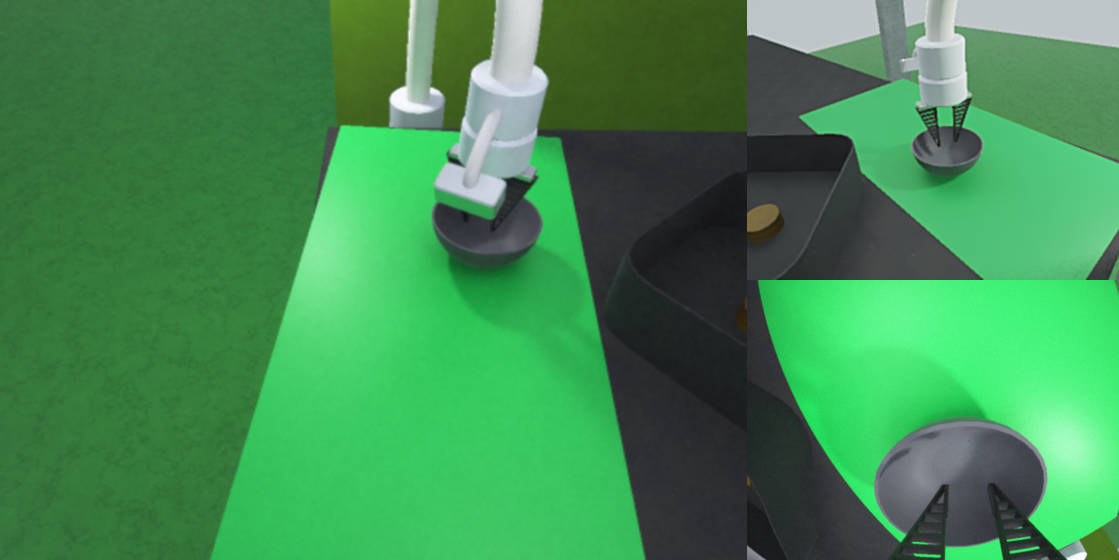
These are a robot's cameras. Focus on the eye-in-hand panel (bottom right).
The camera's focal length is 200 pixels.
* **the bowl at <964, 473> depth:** 18.1cm.
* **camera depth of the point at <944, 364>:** 14.8cm.
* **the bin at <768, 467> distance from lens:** 12.3cm.
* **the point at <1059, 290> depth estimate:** 11.5cm.
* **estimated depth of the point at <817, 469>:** 20.0cm.
